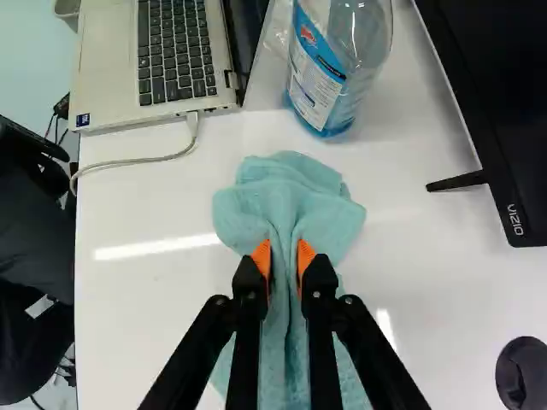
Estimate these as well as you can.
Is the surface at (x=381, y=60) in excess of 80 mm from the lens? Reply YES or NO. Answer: YES
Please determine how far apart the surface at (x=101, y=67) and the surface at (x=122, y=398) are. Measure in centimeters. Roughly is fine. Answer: ~42 cm
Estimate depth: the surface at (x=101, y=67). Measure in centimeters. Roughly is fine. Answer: ~28 cm
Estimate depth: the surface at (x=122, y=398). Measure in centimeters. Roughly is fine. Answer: ~21 cm
